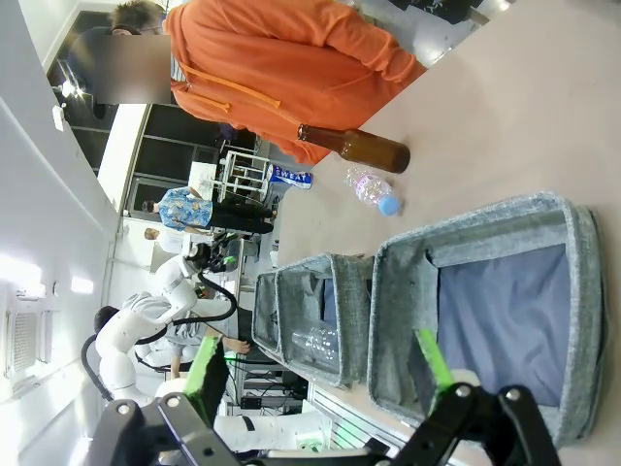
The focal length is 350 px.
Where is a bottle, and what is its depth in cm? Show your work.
Location: (363, 148)
Endpoints: (349, 160), (358, 130)
Size in pixels = √((358 - 349)² + (160 - 130)²) = 31 px
Actual size ≈ 5.1 cm
Distance = focal length × actual size / size in pixels = 350 × 5.1 / 31 = 57.6 cm
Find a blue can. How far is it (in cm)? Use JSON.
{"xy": [305, 179], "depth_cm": 103.0}
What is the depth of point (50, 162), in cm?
249.4
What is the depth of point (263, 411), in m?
2.34
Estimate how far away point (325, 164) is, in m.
0.94
